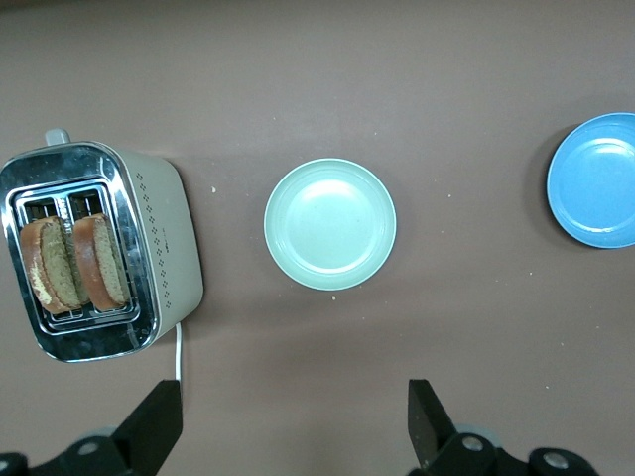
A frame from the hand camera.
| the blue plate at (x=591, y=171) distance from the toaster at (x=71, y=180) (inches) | 27.5 |
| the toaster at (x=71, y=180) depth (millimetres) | 417 |
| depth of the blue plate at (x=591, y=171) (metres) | 0.574 |
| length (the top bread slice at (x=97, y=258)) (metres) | 0.101 |
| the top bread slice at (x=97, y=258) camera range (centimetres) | 39.8 |
